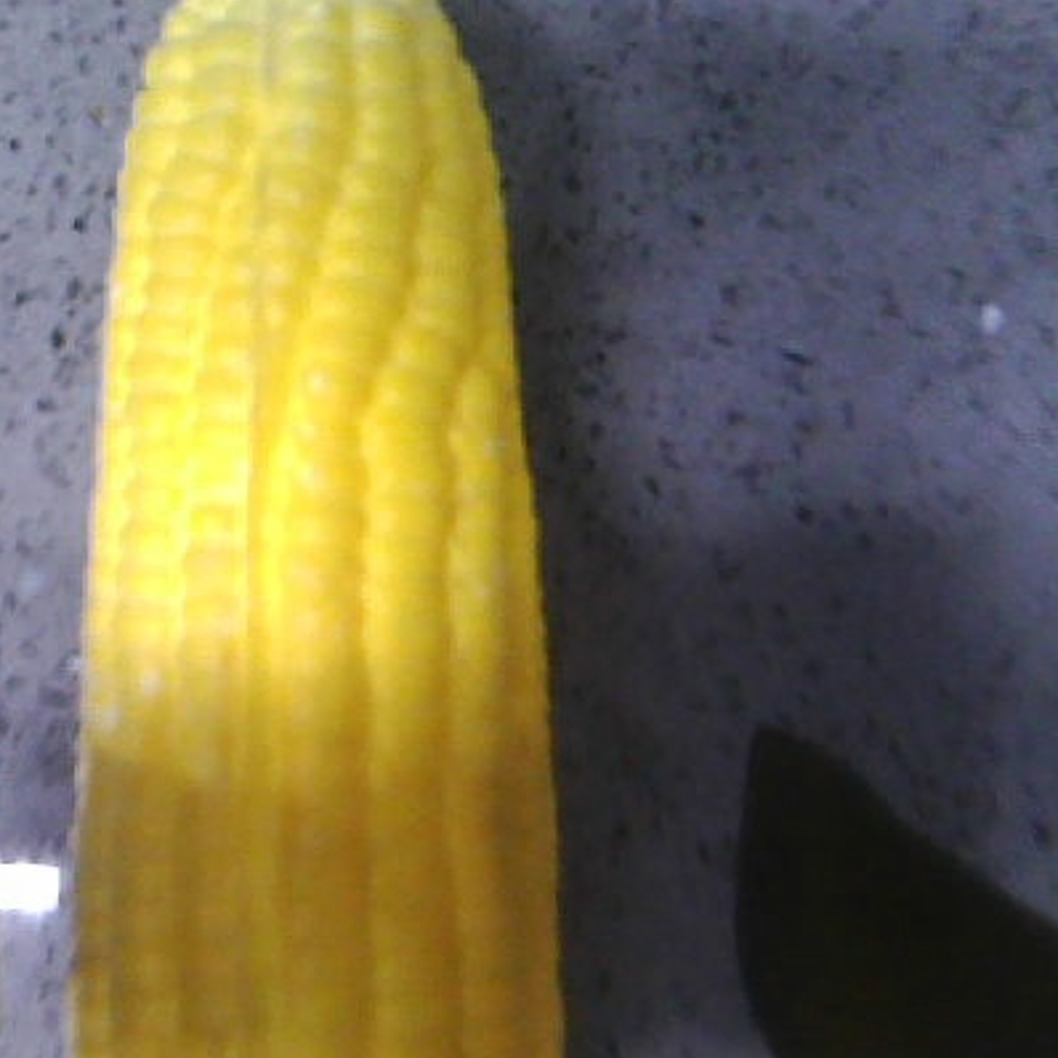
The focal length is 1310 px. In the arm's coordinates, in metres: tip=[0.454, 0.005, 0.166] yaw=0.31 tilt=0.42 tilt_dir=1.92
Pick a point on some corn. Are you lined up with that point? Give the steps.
Corn: pixel (317, 1006)
Going straight down, the gripper lands at: (381, 881)
Error right in the image ≈ -0.006 m
Error up in the image ≈ -0.010 m
Image right, in the arm's axes = (cos(yaw), sin(yaw)) = (cos(0.31), sin(0.31)) = (0.952, 0.305)
Image up, in the arm's axes = (-sin(yaw), cos(yaw)) = (-0.305, 0.952)
Move = error right × image right + error up × image up = -0.006 × (0.952, 0.305) + (-0.010) × (-0.305, 0.952) = (-0.003, -0.011) m
New position = tip + move = (0.454, 0.005) + (-0.003, -0.011) = (0.451, -0.006) m
Length of the move = √((-0.003)² + (-0.011)²) = 0.011 m
Lined up (within 0.02 m)? 0.011 < 0.02, so yes
